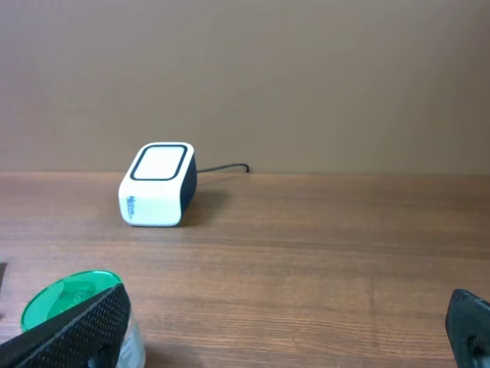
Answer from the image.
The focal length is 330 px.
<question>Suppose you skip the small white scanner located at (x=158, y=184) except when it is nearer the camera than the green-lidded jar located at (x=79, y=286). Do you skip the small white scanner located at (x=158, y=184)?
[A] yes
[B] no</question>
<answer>[A] yes</answer>
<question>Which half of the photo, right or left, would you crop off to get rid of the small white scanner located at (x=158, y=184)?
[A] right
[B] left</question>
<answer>[B] left</answer>
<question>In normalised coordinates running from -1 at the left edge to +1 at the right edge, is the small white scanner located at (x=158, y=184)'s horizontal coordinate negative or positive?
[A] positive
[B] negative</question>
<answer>[B] negative</answer>
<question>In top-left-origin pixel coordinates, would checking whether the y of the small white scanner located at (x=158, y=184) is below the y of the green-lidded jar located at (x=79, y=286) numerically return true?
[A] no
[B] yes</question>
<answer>[B] yes</answer>
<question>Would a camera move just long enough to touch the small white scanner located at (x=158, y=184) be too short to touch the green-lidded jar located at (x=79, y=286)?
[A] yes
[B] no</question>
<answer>[B] no</answer>
